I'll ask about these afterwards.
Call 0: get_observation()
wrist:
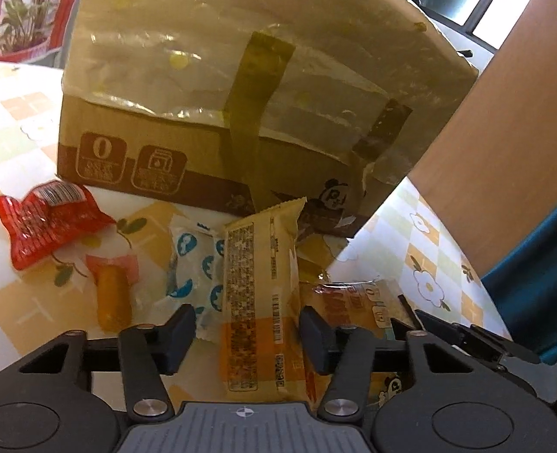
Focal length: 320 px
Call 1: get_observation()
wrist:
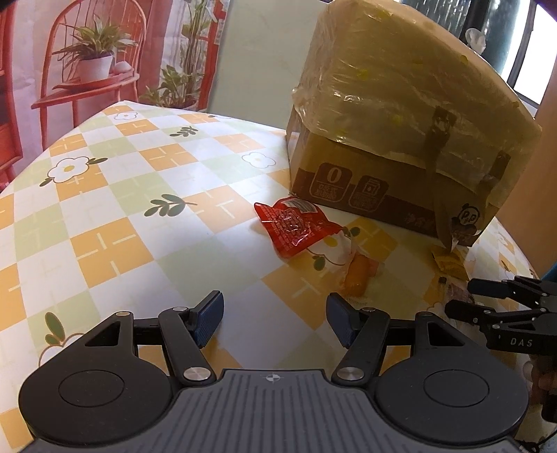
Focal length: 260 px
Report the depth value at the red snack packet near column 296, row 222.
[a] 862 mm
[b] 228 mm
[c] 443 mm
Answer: b
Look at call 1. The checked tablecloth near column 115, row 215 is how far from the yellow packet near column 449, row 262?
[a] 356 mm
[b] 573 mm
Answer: a
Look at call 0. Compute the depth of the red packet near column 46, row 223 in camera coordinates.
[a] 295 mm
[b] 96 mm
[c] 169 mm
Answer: c
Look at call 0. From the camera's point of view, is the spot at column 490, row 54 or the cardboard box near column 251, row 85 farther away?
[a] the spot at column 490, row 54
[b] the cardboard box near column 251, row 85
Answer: a
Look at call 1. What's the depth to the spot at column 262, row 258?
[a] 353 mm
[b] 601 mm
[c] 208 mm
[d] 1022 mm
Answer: c
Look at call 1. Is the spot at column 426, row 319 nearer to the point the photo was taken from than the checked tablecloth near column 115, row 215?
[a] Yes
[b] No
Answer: a
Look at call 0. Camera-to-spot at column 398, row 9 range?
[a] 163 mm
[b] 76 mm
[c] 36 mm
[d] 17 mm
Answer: a
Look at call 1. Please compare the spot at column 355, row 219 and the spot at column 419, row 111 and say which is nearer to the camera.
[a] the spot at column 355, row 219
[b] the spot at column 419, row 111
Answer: b
